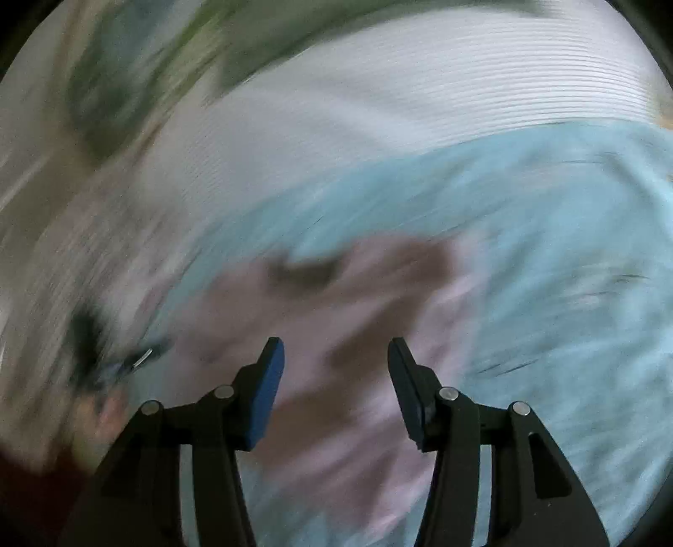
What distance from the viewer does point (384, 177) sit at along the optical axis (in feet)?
1.55

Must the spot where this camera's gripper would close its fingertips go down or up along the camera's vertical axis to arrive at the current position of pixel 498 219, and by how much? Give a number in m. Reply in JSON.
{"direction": "up", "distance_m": 0.113}

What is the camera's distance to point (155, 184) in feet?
2.13

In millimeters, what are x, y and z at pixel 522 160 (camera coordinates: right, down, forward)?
(307, -195, 308)

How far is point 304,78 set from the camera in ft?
1.21

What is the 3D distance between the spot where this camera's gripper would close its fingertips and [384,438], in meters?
0.13

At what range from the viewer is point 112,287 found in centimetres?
60.4

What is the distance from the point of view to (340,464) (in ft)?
0.64

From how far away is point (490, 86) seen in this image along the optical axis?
11.36 inches

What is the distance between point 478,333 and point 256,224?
1.875 ft

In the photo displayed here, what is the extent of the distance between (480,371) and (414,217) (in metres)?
0.26

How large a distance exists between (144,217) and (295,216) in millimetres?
661

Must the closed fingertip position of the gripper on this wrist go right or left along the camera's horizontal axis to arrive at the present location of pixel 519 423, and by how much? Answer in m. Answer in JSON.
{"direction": "right", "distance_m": 0.056}

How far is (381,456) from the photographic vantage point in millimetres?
183

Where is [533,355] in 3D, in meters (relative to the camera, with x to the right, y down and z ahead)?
(0.164, 0.062, 0.161)

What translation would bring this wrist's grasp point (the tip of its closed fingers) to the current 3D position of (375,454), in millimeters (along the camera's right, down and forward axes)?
(35, 114, 58)

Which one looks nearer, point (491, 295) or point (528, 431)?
point (528, 431)

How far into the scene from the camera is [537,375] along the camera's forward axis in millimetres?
151

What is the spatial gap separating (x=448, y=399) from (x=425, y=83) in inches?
18.40

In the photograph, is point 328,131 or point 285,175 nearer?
point 328,131

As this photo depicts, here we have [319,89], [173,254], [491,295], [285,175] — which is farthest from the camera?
[173,254]

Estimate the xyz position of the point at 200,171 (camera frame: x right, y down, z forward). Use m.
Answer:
(-0.352, -0.283, 0.576)

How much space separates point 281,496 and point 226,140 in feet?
2.10

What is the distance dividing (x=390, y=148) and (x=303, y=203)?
0.752 ft

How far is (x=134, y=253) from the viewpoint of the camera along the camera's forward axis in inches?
27.84

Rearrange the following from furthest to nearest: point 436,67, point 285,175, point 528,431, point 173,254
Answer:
point 173,254 → point 285,175 → point 436,67 → point 528,431
